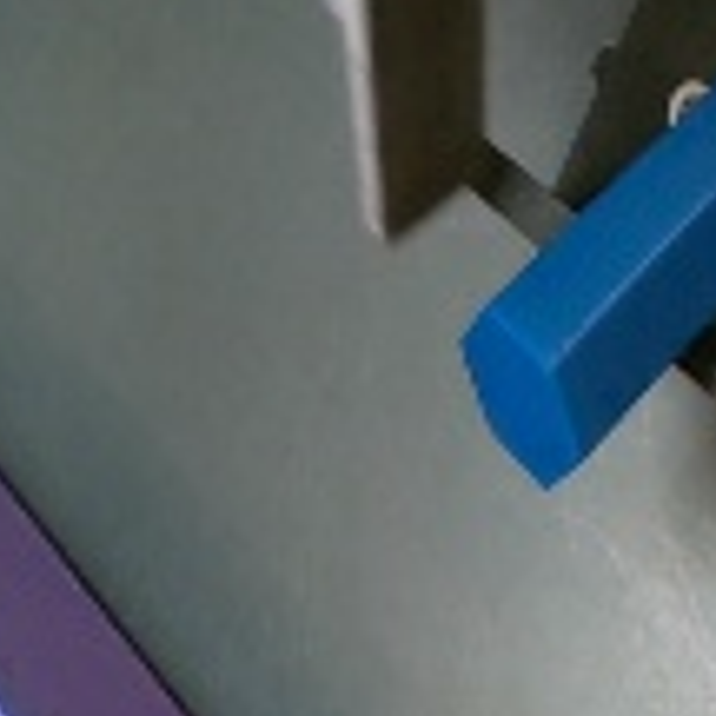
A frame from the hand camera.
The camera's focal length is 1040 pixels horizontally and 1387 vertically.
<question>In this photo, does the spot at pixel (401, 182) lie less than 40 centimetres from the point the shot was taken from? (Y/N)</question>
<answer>Y.</answer>
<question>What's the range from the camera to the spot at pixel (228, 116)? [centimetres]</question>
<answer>28.0 centimetres.</answer>
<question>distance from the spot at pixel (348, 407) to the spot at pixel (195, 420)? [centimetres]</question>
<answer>4.6 centimetres.</answer>
